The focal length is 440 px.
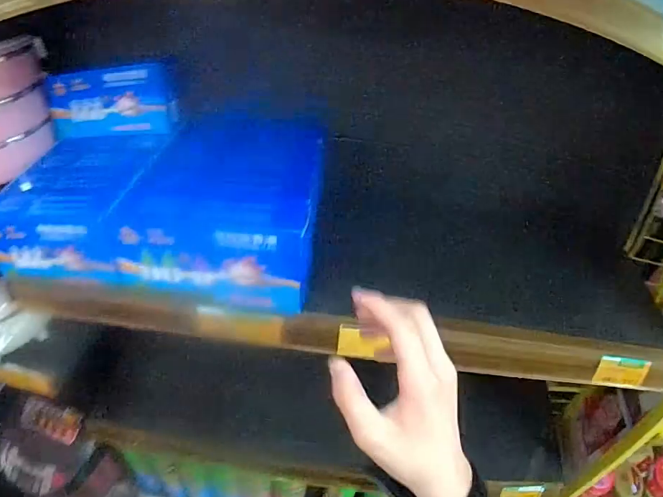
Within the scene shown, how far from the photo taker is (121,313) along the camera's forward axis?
1.492 ft

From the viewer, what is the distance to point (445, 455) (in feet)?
0.890

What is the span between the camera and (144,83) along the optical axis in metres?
0.498

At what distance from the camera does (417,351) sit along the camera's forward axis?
10.80 inches

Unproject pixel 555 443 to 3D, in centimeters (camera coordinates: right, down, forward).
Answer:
(46.3, 35.5, 73.4)

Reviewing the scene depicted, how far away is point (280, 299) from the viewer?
0.422 m

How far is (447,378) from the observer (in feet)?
0.942

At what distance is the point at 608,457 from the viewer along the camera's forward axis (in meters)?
0.643

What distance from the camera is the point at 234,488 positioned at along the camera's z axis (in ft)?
2.680

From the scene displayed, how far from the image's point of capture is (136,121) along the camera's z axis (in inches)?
20.28
